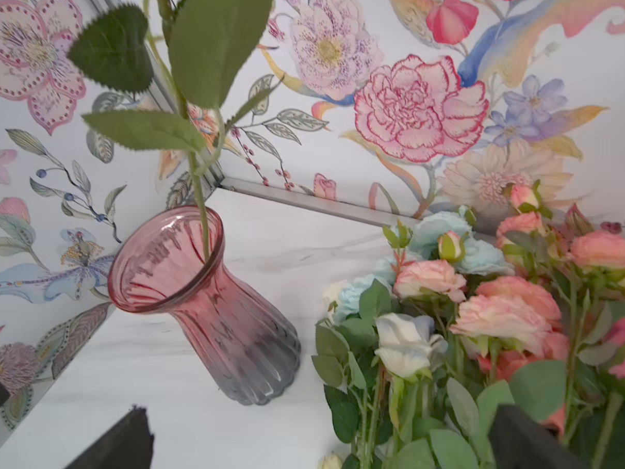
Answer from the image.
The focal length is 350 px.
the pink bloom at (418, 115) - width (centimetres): 14.8
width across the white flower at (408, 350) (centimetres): 5.7
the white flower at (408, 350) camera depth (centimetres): 29.5
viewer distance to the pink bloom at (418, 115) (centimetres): 39.2
